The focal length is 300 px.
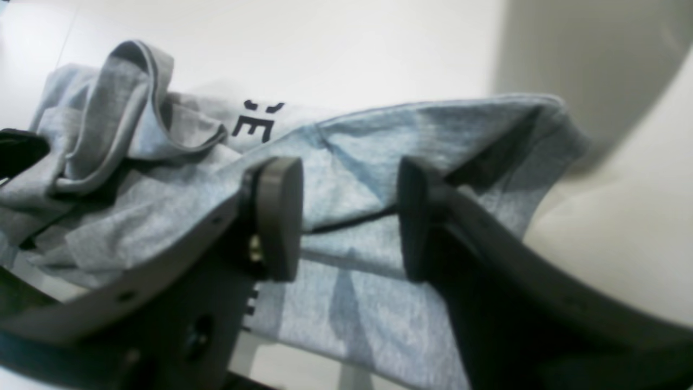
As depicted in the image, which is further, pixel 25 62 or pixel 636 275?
pixel 25 62

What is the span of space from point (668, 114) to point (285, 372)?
290 mm

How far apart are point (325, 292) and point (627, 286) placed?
176 mm

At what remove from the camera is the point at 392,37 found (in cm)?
21.9

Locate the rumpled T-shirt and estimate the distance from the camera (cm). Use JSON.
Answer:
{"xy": [352, 157], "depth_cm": 18.4}

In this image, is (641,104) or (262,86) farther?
(262,86)

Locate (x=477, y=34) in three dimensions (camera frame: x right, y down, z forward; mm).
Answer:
(90, -111, 204)

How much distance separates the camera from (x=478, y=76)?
200mm

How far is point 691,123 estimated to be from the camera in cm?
16.8

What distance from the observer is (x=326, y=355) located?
19.5cm

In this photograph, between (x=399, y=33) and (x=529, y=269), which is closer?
(x=529, y=269)

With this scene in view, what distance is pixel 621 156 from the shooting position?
174 mm

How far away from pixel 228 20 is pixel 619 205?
32.0 centimetres

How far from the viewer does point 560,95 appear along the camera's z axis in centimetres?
18.5

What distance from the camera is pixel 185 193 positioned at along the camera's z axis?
0.751ft

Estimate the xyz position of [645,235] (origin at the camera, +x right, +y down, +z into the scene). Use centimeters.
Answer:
(16.9, 2.3, 16.6)

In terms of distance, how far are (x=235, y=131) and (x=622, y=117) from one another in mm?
255

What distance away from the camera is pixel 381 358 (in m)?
0.180
